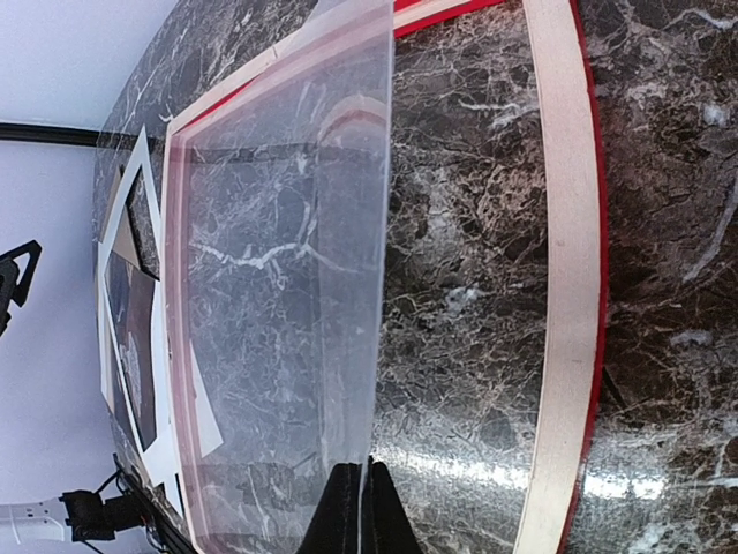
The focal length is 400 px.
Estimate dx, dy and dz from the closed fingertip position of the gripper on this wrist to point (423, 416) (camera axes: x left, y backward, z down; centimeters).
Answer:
(-2.8, -7.1, 0.9)

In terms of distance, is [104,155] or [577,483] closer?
[577,483]

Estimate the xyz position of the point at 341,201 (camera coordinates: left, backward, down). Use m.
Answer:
(0.008, -0.193, -0.038)

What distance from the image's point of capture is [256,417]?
258 mm

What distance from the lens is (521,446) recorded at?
5.25 inches

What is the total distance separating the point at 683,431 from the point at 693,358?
0.025 m

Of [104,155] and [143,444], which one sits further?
[104,155]

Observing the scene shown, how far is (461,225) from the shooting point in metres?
0.151

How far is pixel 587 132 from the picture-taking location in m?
0.113

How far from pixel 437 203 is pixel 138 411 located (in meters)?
0.507

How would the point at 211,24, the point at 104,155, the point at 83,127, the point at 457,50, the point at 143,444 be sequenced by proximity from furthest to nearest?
the point at 83,127
the point at 104,155
the point at 143,444
the point at 211,24
the point at 457,50

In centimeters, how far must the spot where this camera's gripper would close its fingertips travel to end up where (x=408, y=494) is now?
9.6

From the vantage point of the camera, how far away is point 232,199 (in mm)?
269

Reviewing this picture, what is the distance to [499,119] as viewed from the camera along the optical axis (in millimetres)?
137

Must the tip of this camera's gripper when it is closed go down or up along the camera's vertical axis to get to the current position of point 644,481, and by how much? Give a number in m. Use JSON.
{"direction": "down", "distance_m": 0.019}

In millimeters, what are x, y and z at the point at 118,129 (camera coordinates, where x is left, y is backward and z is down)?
(404, -550, -249)

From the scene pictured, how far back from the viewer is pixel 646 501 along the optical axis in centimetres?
9.8

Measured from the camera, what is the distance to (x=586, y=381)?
11.7cm

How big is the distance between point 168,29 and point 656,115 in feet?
1.746

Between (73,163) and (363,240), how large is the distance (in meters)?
0.871

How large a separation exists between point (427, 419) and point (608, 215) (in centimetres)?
11.0

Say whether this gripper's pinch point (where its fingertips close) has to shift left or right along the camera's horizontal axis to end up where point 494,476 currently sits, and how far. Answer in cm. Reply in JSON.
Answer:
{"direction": "right", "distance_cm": 5.5}

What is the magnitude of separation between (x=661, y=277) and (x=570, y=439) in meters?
0.064

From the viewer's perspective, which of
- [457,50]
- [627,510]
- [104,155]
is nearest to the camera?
[627,510]

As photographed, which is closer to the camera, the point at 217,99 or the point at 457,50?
the point at 457,50

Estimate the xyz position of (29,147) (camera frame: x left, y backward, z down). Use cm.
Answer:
(73.4, -63.6, -29.1)

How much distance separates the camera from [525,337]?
134 mm
